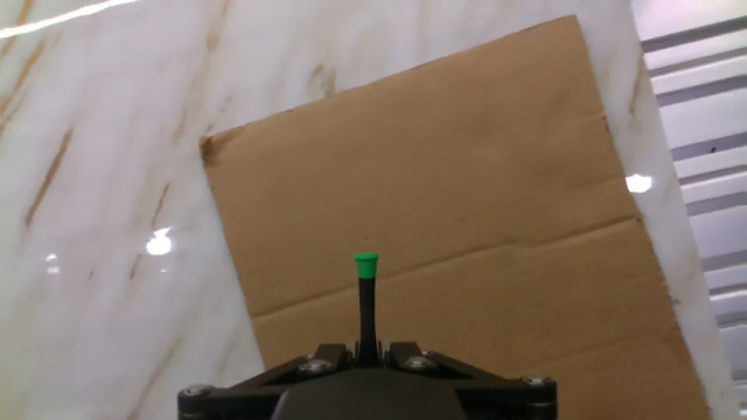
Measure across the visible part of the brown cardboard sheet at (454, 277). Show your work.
Physical size: about 28.6 cm
Opposite edges: (260, 343), (639, 216)
Apparent size = sqrt((639 - 260)^2 + (343 - 216)^2) = 400 px
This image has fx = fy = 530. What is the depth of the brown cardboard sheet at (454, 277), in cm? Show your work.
Depth = focal length * physical size / apparent size = 530 * 28.6 / 400 = 37.9 cm
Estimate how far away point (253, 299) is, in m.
0.395
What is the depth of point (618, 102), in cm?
37.1
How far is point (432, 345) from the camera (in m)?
0.378
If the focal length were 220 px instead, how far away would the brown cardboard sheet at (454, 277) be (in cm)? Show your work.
Depth = focal length * physical size / apparent size = 220 * 28.6 / 400 = 15.7 cm
